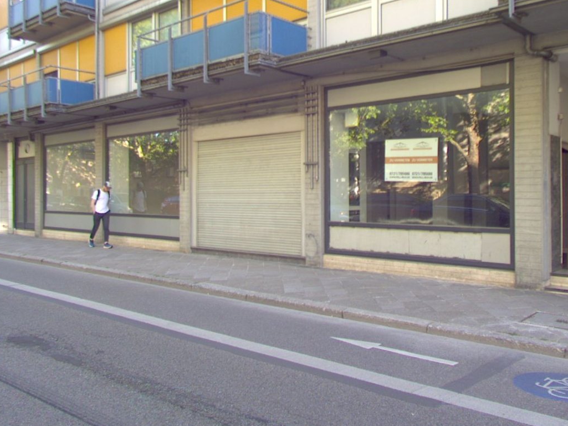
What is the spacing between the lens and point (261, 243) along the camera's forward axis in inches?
457

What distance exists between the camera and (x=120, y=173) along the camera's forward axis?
16.2m

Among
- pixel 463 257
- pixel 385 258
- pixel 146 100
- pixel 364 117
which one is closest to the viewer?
pixel 463 257

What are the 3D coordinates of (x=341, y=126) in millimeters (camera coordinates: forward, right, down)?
(10674, 1124, -1650)

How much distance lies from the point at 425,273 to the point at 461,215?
20.8 ft

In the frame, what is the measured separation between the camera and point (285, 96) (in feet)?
35.4

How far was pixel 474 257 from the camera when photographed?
8.48m

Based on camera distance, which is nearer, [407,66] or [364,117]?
[407,66]

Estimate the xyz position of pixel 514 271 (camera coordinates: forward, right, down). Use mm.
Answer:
(8060, 3376, 835)

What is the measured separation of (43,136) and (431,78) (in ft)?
46.4

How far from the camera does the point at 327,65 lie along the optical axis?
955cm

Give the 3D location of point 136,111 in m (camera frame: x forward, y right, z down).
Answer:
(14.51, -3.88, -2.60)

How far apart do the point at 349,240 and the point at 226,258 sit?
3.32m

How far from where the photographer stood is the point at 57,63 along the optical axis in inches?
694

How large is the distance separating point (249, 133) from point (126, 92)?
5.09 m

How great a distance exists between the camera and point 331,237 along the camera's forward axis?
34.0 ft

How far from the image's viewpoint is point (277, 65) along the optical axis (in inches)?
380

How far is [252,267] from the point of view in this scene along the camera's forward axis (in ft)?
35.7

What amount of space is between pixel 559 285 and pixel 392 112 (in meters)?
4.35

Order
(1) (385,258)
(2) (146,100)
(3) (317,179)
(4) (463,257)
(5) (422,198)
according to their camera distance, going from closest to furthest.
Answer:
(4) (463,257)
(1) (385,258)
(3) (317,179)
(2) (146,100)
(5) (422,198)

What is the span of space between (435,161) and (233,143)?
490 centimetres

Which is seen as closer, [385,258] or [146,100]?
[385,258]

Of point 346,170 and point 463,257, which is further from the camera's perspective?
point 346,170
